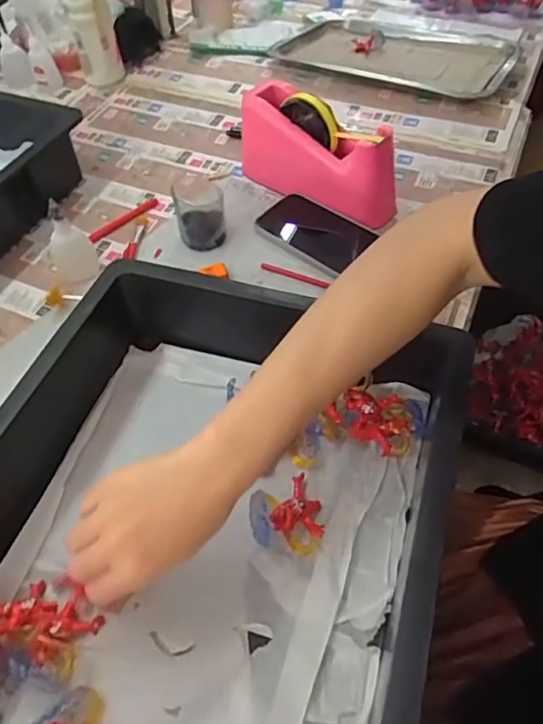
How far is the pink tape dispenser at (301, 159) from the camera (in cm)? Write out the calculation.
Edge pixels: (241, 121), (395, 187)
Physical span ≈ 19.3 cm
Span in the image = sqrt((395 - 241)^2 + (187 - 121)^2) = 168 px
Focal length ≈ 560 px
Depth = focal length * physical span / span in the image = 560 * 19.3 / 168 = 64.3 cm
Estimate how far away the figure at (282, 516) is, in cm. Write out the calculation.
Edge pixels: (301, 472), (301, 555)
Physical span ≈ 6.1 cm
Span in the image = 555 - 472 = 83 px
Depth = focal length * physical span / span in the image = 560 * 6.1 / 83 = 41.2 cm
